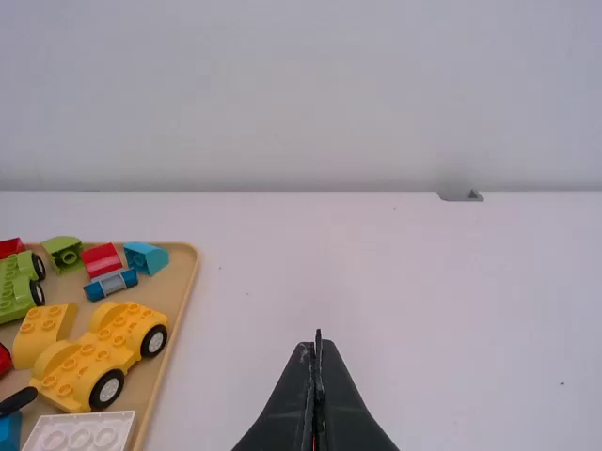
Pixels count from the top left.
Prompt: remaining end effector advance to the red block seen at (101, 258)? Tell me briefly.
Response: 254 mm or so.

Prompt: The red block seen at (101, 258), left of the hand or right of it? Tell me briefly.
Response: Should be left.

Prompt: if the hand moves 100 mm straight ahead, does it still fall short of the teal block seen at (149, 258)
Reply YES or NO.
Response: YES

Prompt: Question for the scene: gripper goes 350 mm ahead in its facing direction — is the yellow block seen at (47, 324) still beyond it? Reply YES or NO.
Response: NO

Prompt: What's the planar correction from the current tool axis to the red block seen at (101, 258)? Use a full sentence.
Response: It's 215 mm left and 121 mm down in the gripper's frame.

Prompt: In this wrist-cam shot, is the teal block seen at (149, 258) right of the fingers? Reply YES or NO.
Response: NO

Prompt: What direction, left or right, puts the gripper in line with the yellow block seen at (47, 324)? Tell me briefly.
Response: Confirmed: left.

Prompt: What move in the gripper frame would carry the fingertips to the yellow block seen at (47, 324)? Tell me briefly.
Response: You'd move 223 mm left, 136 mm down and 171 mm forward.

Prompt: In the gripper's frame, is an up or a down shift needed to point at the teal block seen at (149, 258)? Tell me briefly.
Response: Shift down.

